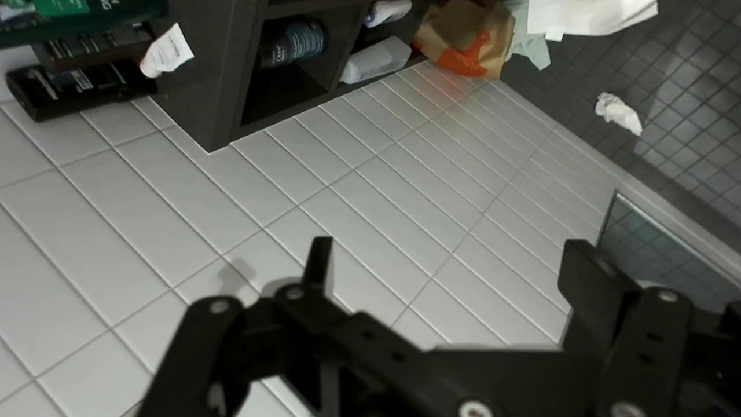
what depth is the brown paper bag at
102.4 centimeters

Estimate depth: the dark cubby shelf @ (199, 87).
60.4 centimeters

